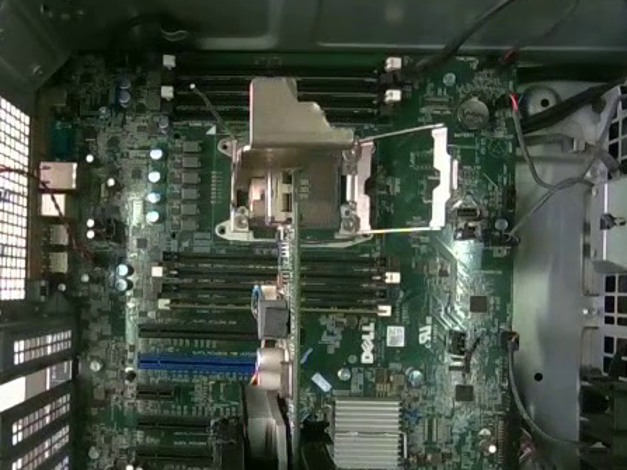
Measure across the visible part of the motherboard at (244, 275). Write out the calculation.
Actual size ≈ 30.1 cm
Opposite edges: (49, 275), (511, 275)
Size in pixels = 511 − 49 = 462 px
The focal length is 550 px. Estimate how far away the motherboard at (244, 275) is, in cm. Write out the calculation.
Distance from the camera = focal length × actual size / size in pixels = 550 × 30.1 / 462 = 35.8 cm
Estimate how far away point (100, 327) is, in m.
0.374
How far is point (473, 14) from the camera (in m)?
0.312
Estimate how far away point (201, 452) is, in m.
0.368
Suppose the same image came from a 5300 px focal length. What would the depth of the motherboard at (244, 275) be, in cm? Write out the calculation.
Distance from the camera = focal length × actual size / size in pixels = 5300 × 30.1 / 462 = 345.3 cm
